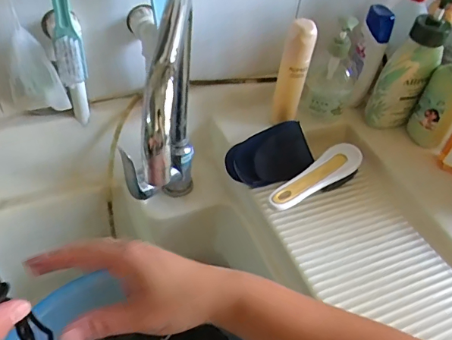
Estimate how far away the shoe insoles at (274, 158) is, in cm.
63.8
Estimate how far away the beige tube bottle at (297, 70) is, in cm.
62.8
